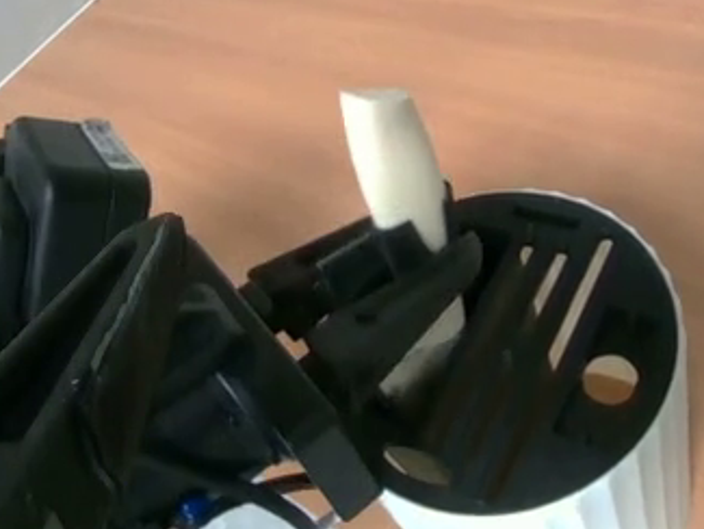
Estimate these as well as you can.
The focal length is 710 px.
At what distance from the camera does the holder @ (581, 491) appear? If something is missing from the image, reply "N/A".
232 millimeters.
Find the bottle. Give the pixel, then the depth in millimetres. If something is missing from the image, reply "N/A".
N/A
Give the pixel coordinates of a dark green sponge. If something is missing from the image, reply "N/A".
N/A
